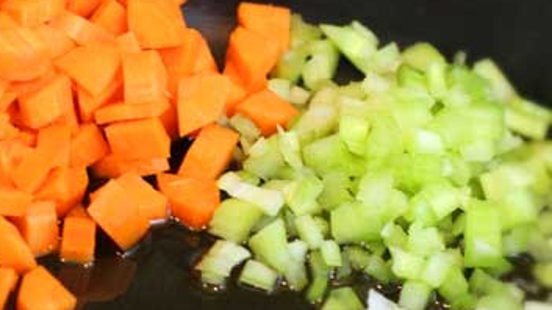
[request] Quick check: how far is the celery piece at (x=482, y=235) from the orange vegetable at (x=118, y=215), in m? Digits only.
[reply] 0.08
